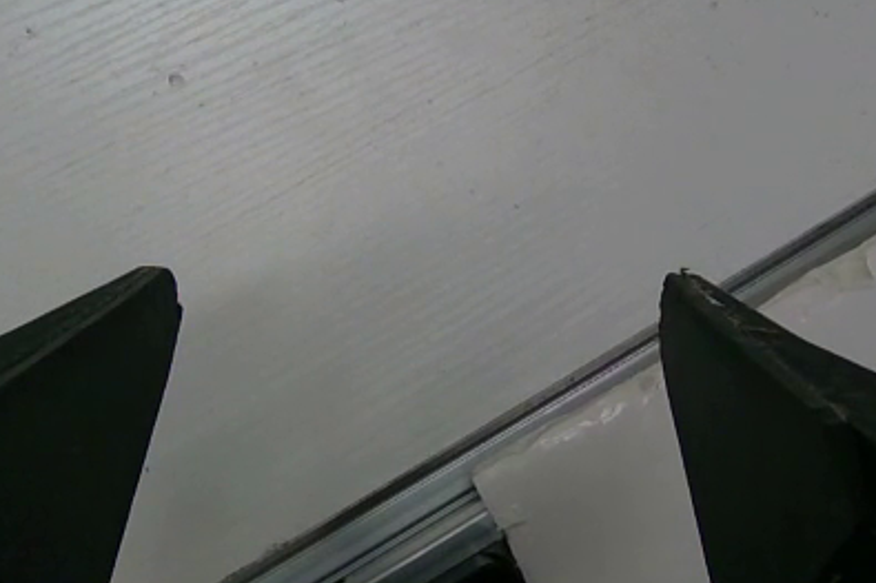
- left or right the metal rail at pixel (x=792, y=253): right
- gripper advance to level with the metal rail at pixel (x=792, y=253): 79 millimeters
